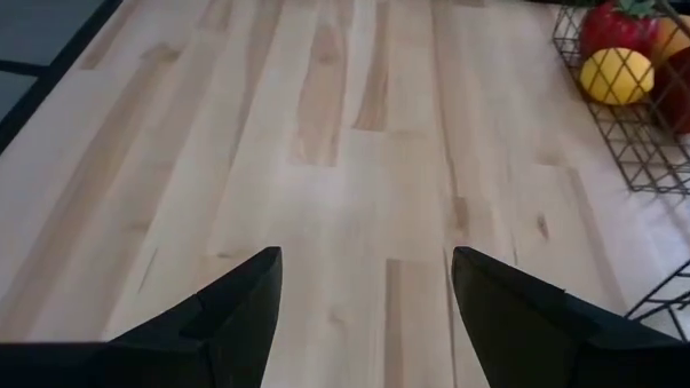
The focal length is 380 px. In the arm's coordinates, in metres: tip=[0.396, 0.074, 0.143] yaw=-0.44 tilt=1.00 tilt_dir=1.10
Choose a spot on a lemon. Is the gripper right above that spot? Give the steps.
Lemon: at (616, 74)
Where the gripper would land: (348, 379)
Gap right in the image ≈ 0.261 m
Gap up in the image ≈ 0.268 m
Image right, in the arm's axes = (cos(yaw), sin(yaw)) = (cos(-0.44), sin(-0.44)) = (0.905, -0.426)
Image up, in the arm's axes = (-sin(yaw), cos(yaw)) = (0.426, 0.905)
Move = gap right * image right + gap up * image up = 0.261 * (0.905, -0.426) + 0.268 * (0.426, 0.905) = (0.350, 0.131) m
Goal = tip + move = (0.396, 0.074) + (0.350, 0.131) = (0.746, 0.205) m
Length of the move = sqrt(0.350^2 + 0.131^2) = 0.374 m
Lined up (within 0.02 m)? 0.374 >= 0.02, so no
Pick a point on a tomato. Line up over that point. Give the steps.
Tomato: at (619, 26)
Where the gripper would land: (348, 379)
Gap right in the image ≈ 0.277 m
Gap up in the image ≈ 0.324 m
Image right, in the arm's axes = (cos(yaw), sin(yaw)) = (cos(-0.44), sin(-0.44)) = (0.905, -0.426)
Image up, in the arm's axes = (-sin(yaw), cos(yaw)) = (0.426, 0.905)
Move = gap right * image right + gap up * image up = 0.277 * (0.905, -0.426) + 0.324 * (0.426, 0.905) = (0.389, 0.175) m
Goal = tip + move = (0.396, 0.074) + (0.389, 0.175) = (0.785, 0.249) m
Length of the move = sqrt(0.389^2 + 0.175^2) = 0.427 m
Lined up before moving (within 0.02 m)? 0.427 >= 0.02, so no
